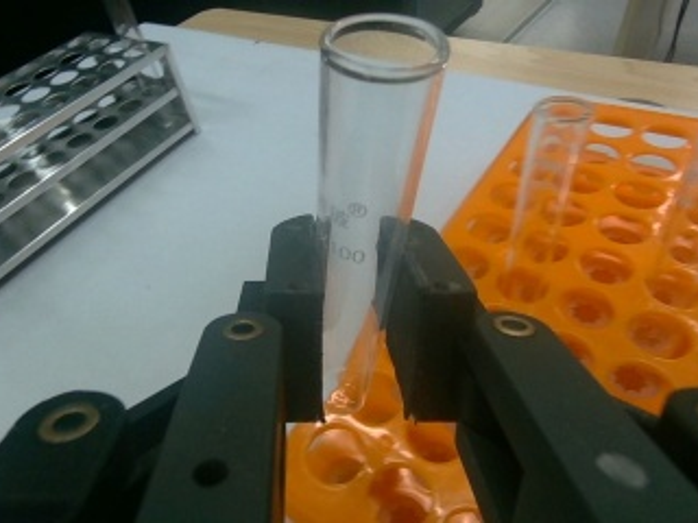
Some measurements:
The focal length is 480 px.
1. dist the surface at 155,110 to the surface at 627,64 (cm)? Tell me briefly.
The vector from the surface at 155,110 to the surface at 627,64 has a length of 37.7cm.
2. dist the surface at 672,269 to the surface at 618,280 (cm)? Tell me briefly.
The vector from the surface at 672,269 to the surface at 618,280 has a length of 1.8cm.
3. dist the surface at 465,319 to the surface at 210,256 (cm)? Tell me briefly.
The vector from the surface at 465,319 to the surface at 210,256 has a length of 22.9cm.
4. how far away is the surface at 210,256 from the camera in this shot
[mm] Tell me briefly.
The camera sees the surface at 210,256 at a depth of 282mm.
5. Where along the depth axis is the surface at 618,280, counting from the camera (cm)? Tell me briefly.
Along the camera's viewing axis, the surface at 618,280 is 18.0cm out.
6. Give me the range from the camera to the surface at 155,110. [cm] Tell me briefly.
The surface at 155,110 has a depth from the camera of 33.7cm.
